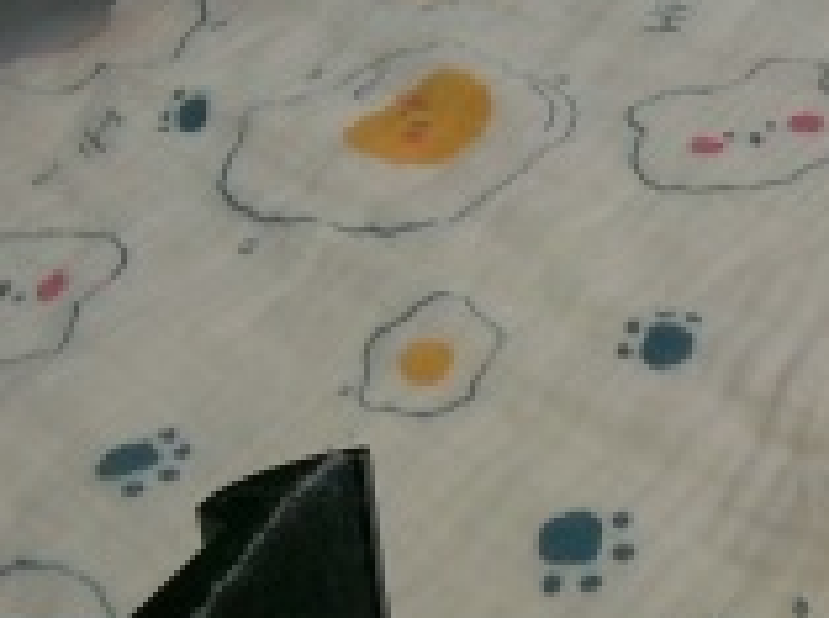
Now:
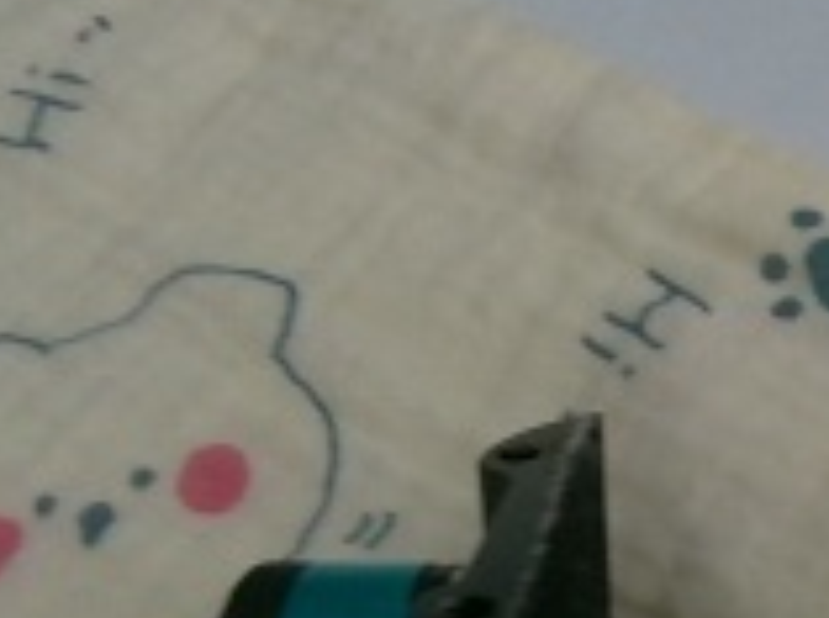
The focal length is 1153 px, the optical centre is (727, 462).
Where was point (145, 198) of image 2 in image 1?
[733, 42]
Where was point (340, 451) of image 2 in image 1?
out of view
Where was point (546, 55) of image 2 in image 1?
out of view
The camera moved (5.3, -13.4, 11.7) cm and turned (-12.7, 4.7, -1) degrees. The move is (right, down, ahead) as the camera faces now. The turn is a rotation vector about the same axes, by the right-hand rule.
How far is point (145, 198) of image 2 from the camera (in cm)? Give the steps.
In image 1: (733, 42)
Lens distortion: small
With the camera's turn undone = (733, 42) rotated by (12.7, -4.7, 1) degrees = (644, -281)
Shift in x = 644 - 145 = 499 px
Pixels from centre = 644 - 727 = -83 px
Depth = (focal length * move right - pixels from centre * move ahead) / shift = (1153 * 5.3 - (-83) * 11.7) / 499 = (6110.9 - (-971.1)) / 499 = 7082 / 499 = 14.2 cm
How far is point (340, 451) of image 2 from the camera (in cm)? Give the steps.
In image 1: out of view, so can't triangulate
Depth by eye ~ 12.1 cm
